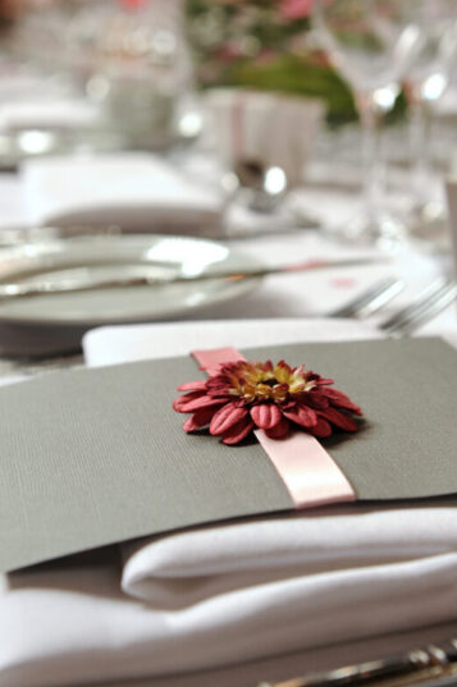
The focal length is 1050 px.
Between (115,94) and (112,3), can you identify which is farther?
(112,3)

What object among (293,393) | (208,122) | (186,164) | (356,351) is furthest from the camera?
(186,164)

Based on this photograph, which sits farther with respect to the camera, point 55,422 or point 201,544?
point 55,422

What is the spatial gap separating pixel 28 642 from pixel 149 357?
9.0 inches

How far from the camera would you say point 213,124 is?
115 cm

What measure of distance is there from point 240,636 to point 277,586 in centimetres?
2

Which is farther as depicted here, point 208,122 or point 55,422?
point 208,122

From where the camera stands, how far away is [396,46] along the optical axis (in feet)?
2.89

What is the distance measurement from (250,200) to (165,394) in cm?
66

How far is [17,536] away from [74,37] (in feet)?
7.79

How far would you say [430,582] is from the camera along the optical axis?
0.33 m

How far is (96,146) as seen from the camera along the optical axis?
136 centimetres

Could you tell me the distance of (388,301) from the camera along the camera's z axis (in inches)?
27.7

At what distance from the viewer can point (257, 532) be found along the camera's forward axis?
0.34m

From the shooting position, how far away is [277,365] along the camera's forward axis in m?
0.44

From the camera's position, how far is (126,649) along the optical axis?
30 cm

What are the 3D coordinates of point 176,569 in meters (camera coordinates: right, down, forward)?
(-0.02, 0.07, 0.32)

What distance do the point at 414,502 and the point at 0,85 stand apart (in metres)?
2.23

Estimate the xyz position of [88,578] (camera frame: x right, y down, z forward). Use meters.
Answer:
(-0.04, 0.07, 0.33)

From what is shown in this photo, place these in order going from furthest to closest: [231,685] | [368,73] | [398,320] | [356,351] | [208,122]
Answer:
[208,122] > [368,73] > [398,320] > [356,351] > [231,685]

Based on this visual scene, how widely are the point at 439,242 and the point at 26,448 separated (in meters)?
0.53

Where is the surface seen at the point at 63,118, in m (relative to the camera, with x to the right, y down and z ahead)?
(-0.25, -0.34, 1.57)

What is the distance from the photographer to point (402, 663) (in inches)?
12.3
